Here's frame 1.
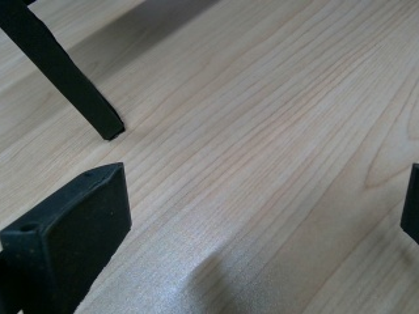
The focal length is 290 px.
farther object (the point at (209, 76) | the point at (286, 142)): the point at (209, 76)
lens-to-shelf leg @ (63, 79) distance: 6.8 inches
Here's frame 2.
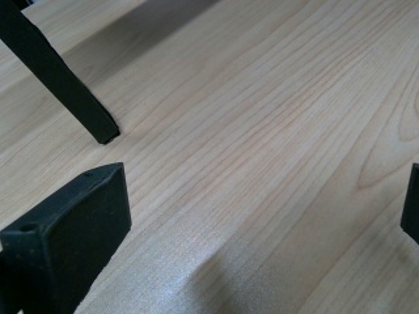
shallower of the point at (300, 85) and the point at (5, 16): the point at (5, 16)
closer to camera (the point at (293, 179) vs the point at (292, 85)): the point at (293, 179)
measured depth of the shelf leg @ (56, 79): 6.7 inches
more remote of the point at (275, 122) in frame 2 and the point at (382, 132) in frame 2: the point at (275, 122) in frame 2
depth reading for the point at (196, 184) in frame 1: 6.6 inches
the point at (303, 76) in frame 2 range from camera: 7.6 inches
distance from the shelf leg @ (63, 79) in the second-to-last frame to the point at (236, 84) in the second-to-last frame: 4.3 inches
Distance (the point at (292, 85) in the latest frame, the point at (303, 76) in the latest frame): 0.4 inches
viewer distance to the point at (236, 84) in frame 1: 8.1 inches
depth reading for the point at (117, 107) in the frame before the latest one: 9.1 inches
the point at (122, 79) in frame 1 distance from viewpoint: 10.0 inches
